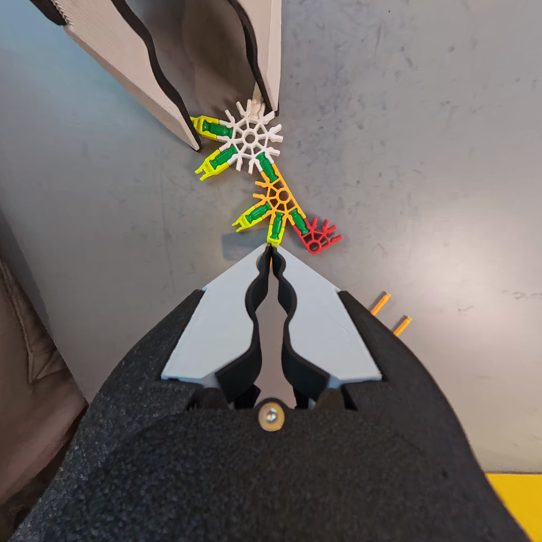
At what distance from the camera does the spot at <268, 220> appear? Roughly is fine. roughly 15 centimeters
Would you say the spot at <87, 232> sits under 38 centimeters away from the camera? yep
I want to know how far the spot at <300, 203> is from the camera. Roughly is fine. roughly 15 centimeters
Can you tell if the spot at <99, 161> is closer to the camera than the spot at <40, 465>? yep
distance camera the spot at <299, 173>
Roughly is fine. roughly 14 centimeters
Judge whether the spot at <74, 389> lies more than 10 centimeters away from the camera. yep
